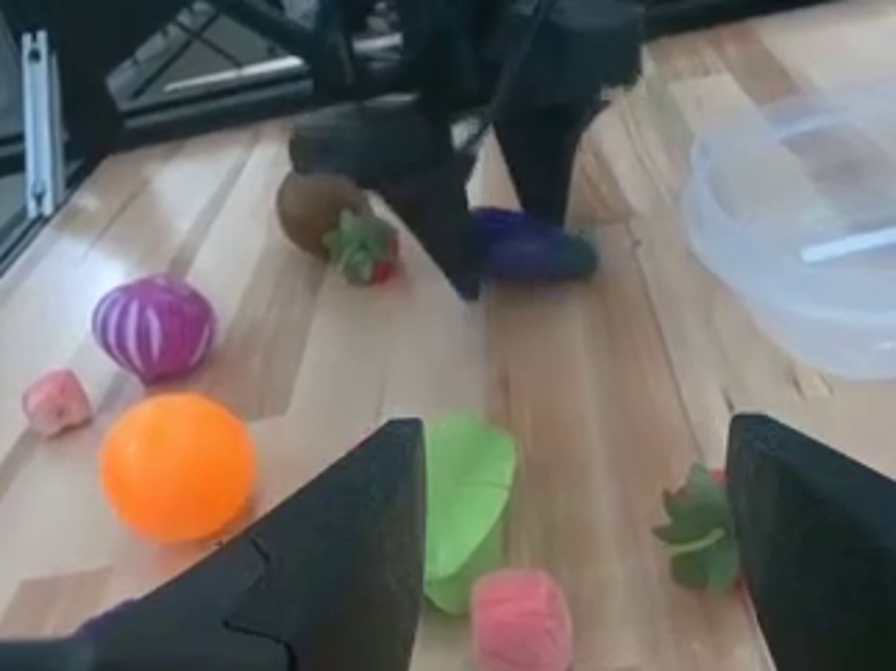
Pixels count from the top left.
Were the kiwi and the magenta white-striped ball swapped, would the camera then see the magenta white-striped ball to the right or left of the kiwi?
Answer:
Right.
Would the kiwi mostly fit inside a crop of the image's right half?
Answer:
No.
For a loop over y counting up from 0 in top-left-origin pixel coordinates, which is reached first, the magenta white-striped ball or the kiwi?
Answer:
The kiwi.
